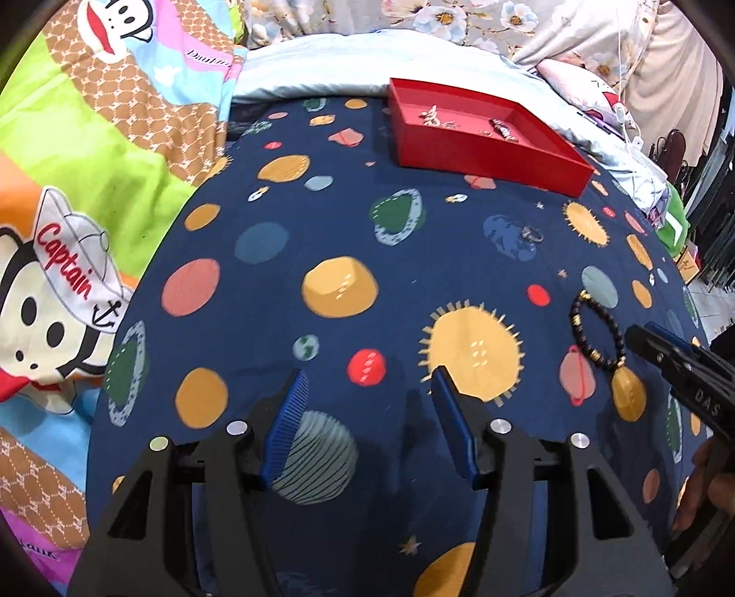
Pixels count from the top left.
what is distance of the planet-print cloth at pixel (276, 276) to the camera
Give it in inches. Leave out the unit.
7

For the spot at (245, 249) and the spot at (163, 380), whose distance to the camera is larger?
spot at (245, 249)

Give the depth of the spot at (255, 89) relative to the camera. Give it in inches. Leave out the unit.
14

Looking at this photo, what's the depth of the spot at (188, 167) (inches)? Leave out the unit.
11

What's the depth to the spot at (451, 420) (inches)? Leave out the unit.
3

